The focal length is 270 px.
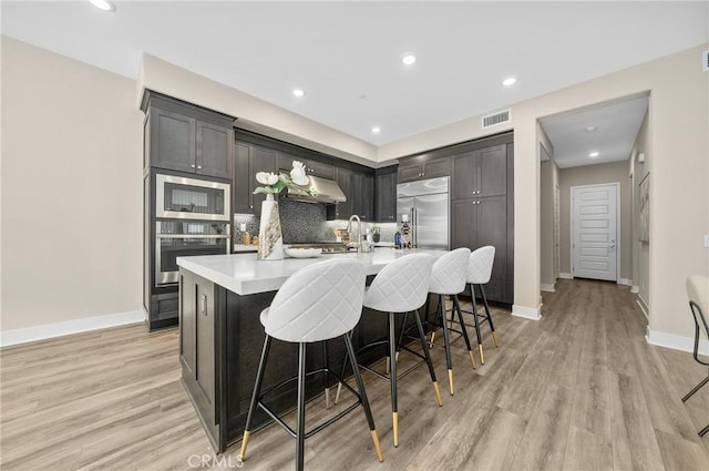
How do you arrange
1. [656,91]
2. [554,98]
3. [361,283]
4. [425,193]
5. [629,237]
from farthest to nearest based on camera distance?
[629,237] > [425,193] > [554,98] > [656,91] > [361,283]

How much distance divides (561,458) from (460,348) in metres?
1.27

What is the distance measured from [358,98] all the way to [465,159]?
198cm

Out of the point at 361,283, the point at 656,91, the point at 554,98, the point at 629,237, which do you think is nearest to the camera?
the point at 361,283

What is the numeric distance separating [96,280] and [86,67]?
95.5 inches

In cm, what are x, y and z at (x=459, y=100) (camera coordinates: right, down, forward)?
(144, -186, 366)

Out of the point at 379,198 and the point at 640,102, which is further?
the point at 379,198

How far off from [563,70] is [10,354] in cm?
617

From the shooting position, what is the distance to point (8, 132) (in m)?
2.60

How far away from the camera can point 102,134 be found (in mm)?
3074

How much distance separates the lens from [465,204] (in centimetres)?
429

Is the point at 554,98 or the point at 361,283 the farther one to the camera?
the point at 554,98

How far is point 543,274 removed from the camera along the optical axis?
5.54 m

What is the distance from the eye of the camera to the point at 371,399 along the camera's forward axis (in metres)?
1.79

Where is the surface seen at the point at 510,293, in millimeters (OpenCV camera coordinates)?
(2243, 830, 3820)

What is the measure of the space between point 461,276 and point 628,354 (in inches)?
78.1

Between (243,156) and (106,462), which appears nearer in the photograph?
(106,462)

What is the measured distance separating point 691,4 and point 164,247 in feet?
17.2

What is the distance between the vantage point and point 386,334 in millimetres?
2305

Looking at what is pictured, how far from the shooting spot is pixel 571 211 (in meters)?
6.69

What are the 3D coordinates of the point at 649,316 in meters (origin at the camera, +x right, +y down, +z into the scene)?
(3.13, 0.86, 2.81)

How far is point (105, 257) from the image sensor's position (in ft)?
10.2

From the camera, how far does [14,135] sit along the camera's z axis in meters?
2.63
